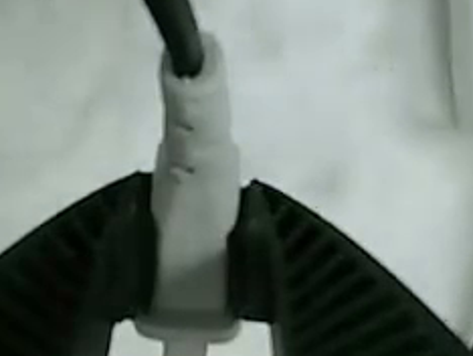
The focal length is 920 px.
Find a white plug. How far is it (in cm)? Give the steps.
Position in the image: (182, 140)
Opposite edges: (150, 200), (238, 208)
Span in pixels = sqrt((238 - 150)^2 + (208 - 200)^2) = 88 px
Actual span: about 1.2 cm
Distance from the camera = focal length * actual span / span in pixels = 920 * 1.2 / 88 = 12.5 cm
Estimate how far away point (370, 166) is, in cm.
22.1
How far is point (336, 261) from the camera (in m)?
0.115
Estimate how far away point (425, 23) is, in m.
0.226
